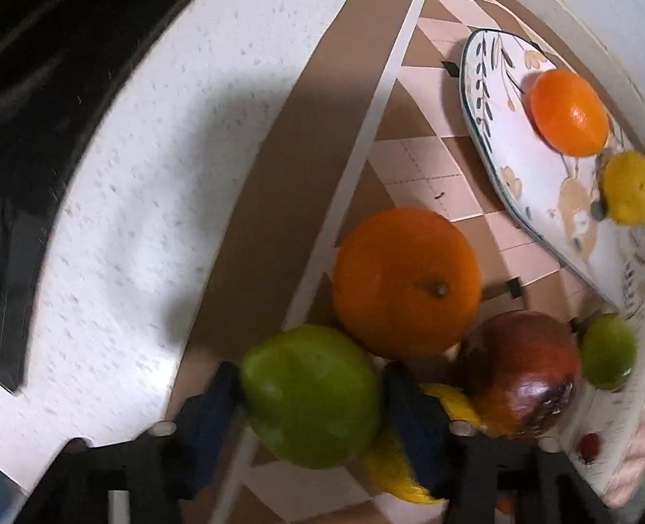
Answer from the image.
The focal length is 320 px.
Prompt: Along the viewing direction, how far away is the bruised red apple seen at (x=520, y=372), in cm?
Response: The camera is 10.8 centimeters from the bruised red apple seen at (x=520, y=372).

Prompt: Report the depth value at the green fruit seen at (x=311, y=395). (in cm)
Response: Close to 9.8 centimeters.

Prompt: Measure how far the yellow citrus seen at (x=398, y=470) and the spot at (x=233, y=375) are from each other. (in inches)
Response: About 3.0 inches apart.

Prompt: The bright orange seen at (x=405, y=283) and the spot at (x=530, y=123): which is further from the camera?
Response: It's the spot at (x=530, y=123).

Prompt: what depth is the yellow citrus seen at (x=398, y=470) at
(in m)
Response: I'd estimate 0.104 meters.

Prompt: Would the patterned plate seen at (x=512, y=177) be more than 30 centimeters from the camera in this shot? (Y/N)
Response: N

